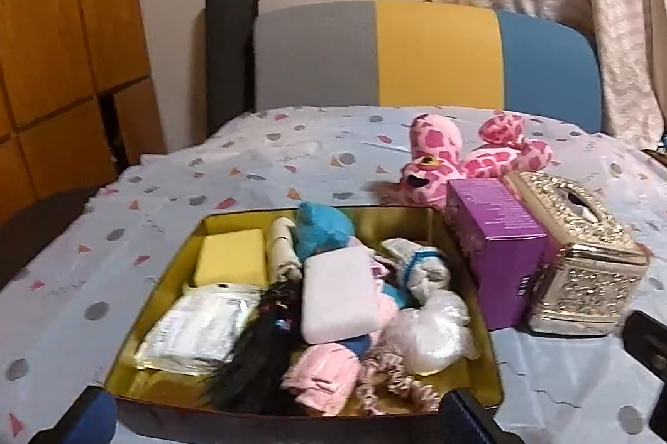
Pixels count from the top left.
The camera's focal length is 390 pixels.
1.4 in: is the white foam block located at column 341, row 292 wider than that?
Yep
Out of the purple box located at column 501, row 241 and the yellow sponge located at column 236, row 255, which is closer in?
The purple box
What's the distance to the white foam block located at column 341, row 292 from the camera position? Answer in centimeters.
30.4 cm
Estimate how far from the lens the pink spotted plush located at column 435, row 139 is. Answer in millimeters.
436 mm
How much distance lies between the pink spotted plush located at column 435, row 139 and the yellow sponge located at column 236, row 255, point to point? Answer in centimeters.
28.7 cm
